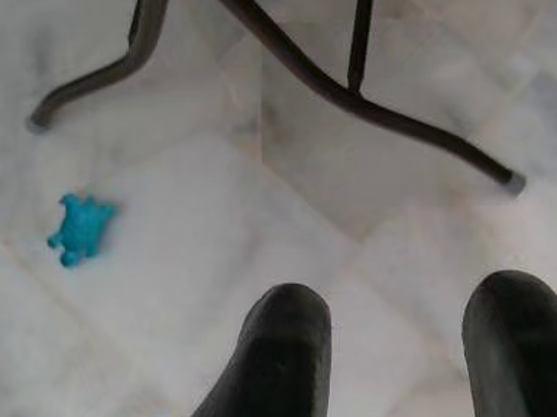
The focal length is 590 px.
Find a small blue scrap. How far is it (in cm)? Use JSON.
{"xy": [81, 226], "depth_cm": 72.6}
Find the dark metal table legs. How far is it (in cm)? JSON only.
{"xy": [317, 73], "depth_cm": 55.5}
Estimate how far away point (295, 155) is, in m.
0.752
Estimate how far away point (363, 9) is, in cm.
63.9
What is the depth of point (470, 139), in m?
0.744
